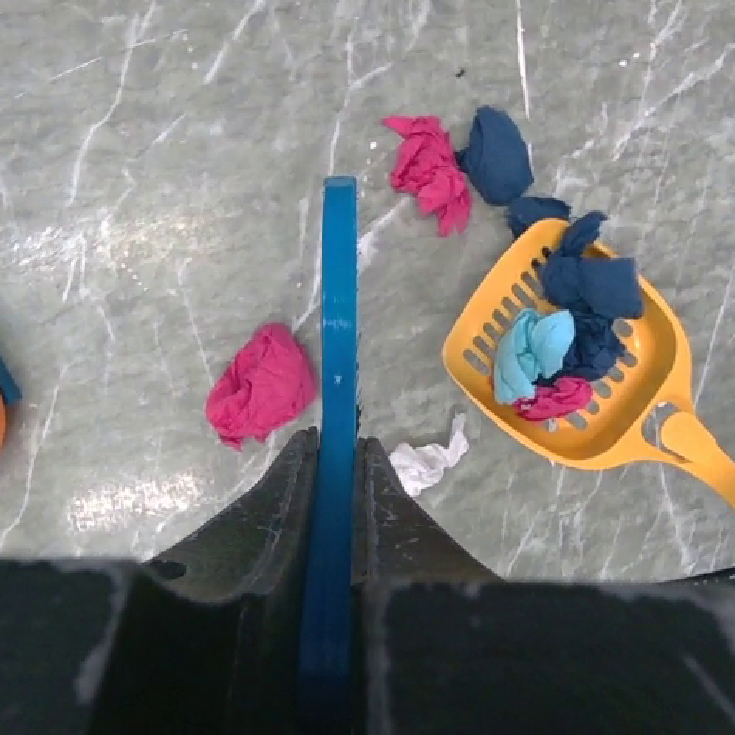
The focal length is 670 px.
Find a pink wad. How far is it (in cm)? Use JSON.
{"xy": [427, 177], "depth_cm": 39.0}
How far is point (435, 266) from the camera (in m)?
0.42
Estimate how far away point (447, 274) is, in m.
0.42
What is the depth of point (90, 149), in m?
0.37
